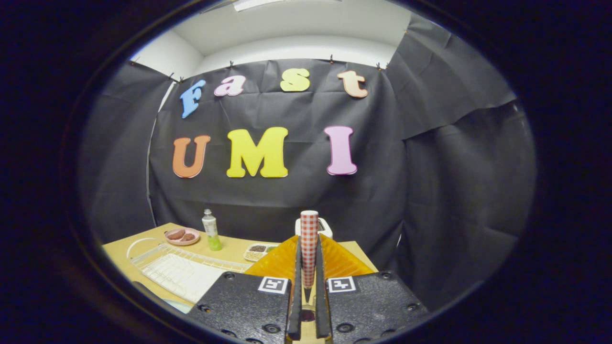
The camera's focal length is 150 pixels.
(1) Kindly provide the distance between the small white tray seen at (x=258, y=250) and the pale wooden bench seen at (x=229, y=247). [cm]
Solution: 16.3
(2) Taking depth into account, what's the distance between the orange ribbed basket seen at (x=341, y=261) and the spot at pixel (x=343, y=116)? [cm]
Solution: 88.7
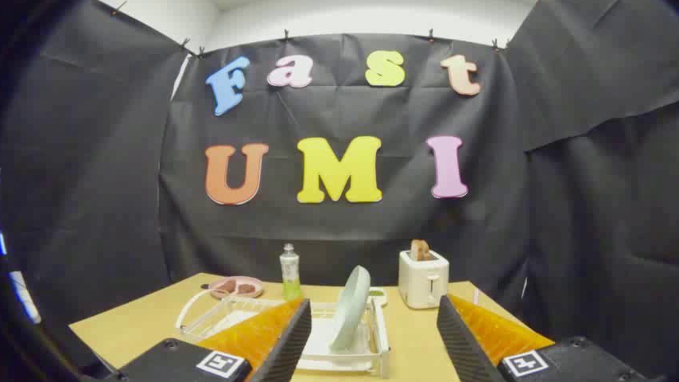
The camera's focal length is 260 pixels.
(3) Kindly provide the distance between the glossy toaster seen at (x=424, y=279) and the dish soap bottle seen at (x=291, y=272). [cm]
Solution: 42.5
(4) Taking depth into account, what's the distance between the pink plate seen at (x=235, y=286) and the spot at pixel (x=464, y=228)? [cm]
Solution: 97.4
